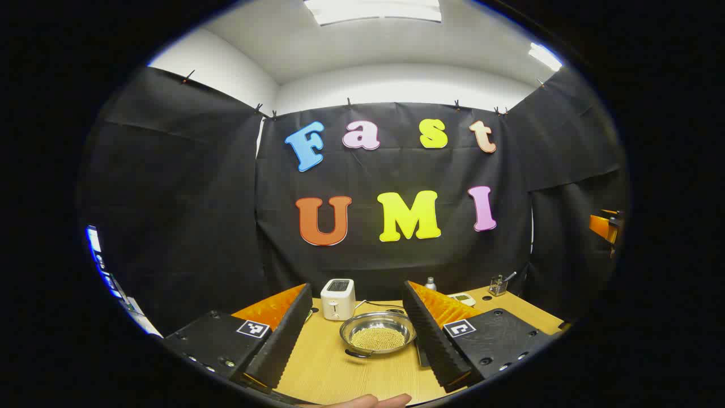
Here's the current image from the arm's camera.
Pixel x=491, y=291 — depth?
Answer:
Roughly 63.8 centimetres
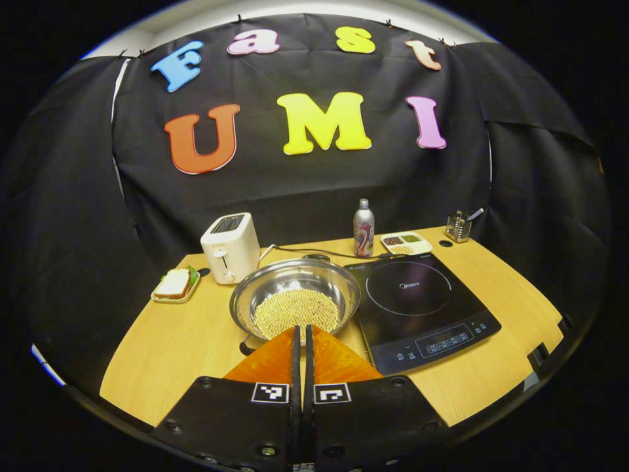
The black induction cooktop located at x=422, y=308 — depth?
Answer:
Roughly 32.4 centimetres
